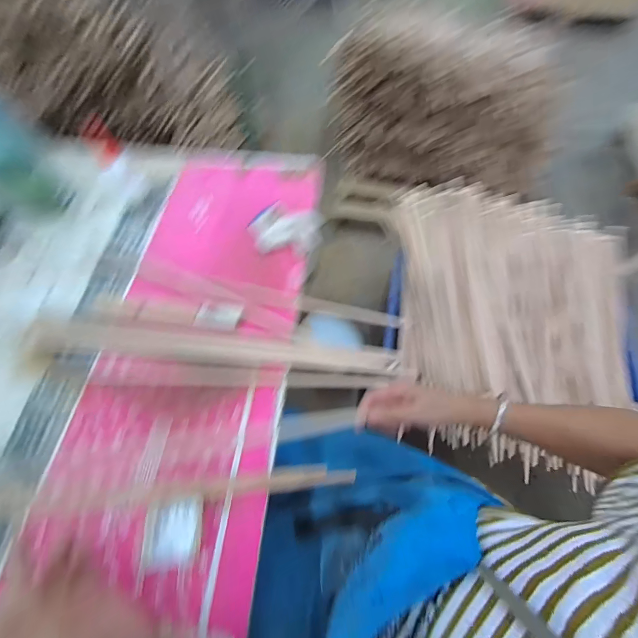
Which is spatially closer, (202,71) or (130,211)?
(130,211)

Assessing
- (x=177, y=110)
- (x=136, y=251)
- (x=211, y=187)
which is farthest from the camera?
(x=177, y=110)

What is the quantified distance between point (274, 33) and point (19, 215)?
121.2 centimetres

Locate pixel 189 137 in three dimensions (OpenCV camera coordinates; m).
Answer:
(-0.522, -0.731, 1.278)

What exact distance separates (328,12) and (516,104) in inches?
33.73

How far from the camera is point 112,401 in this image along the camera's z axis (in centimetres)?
54.3

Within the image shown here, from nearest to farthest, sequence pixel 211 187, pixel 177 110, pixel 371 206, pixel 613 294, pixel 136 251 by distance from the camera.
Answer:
pixel 136 251 < pixel 211 187 < pixel 613 294 < pixel 177 110 < pixel 371 206

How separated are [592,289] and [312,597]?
994mm

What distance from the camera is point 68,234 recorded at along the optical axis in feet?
2.234

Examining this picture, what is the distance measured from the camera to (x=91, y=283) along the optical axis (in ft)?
2.124

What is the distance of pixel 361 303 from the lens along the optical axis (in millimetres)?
1282

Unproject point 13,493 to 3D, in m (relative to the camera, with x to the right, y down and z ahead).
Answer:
(-0.479, 0.272, 0.496)

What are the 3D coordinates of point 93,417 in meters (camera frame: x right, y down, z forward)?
(-0.383, 0.167, 0.536)

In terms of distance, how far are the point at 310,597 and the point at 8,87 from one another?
162.0 cm

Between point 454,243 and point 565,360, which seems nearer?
point 565,360

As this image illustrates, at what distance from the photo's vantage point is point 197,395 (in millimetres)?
541

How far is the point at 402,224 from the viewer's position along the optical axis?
3.179 feet

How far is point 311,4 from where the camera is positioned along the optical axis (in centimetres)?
128.1

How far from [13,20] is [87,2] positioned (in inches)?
8.92

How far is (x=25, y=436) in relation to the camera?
52.9 centimetres

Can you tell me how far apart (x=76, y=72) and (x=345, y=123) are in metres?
0.952

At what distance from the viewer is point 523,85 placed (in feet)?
3.756

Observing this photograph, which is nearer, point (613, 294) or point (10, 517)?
point (10, 517)
